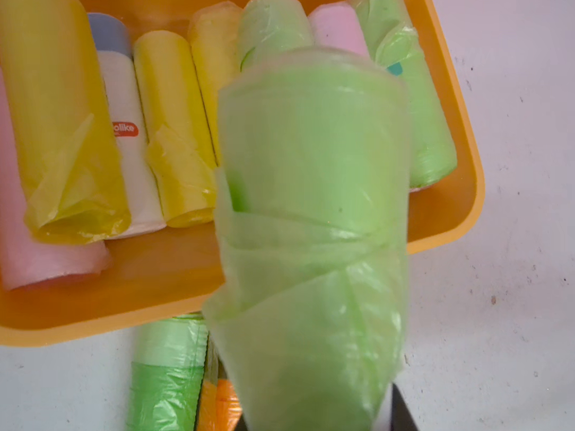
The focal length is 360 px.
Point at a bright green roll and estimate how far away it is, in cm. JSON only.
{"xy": [275, 31], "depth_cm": 22.5}
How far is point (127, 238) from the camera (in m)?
0.263
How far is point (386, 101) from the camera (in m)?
0.076
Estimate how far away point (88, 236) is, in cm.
20.6
